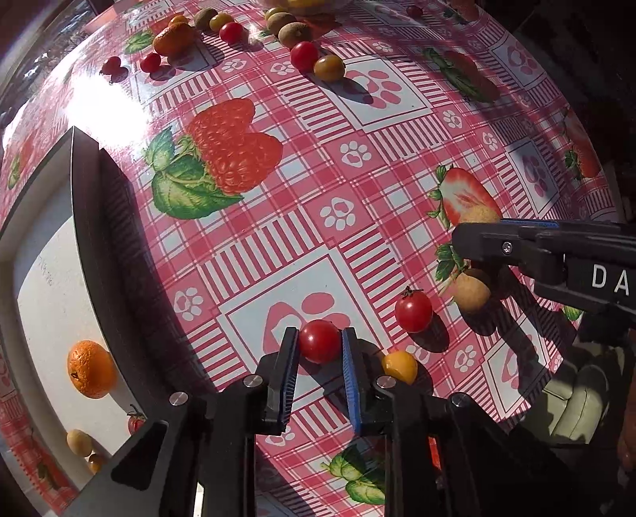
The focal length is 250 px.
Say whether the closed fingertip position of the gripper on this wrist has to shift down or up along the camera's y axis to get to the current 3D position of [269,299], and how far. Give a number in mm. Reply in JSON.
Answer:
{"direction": "up", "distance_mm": 20}

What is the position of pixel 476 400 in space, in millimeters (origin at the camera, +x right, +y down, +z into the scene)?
(115, 94, 135)

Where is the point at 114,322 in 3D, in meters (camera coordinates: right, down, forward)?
(-0.109, 0.027, 0.094)

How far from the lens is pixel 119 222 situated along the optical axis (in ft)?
0.383

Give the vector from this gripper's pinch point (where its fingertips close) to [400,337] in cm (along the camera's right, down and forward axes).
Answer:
(4.6, 0.3, 0.1)

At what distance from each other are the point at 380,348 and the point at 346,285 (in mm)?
41

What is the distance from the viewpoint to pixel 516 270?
0.473 feet

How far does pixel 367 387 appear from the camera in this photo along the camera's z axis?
7.7 cm

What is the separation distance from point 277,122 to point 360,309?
0.122 meters

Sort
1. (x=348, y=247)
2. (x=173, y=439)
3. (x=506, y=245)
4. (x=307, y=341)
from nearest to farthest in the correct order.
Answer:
(x=173, y=439), (x=506, y=245), (x=307, y=341), (x=348, y=247)

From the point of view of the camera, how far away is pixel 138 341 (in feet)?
0.358

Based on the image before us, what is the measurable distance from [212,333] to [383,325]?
0.310 feet

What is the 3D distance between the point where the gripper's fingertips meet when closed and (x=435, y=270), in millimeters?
78

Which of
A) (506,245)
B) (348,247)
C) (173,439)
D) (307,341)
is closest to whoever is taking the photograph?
(173,439)

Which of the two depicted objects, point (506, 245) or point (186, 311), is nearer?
point (506, 245)

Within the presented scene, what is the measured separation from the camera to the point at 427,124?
0.465 ft

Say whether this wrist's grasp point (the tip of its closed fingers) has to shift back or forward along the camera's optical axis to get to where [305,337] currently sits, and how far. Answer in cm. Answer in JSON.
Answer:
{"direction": "back", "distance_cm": 2.0}

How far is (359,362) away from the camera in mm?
92

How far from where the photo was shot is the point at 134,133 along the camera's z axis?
0.394 ft

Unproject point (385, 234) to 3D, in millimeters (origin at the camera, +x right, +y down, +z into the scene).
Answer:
(36, -21, 133)

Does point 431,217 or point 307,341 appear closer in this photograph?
point 307,341

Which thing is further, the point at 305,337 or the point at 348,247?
the point at 348,247

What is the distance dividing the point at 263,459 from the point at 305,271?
12.3 cm

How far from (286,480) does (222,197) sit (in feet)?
0.605

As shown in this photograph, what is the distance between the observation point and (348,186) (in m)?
0.132

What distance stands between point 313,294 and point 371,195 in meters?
0.064

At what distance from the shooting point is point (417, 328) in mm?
117
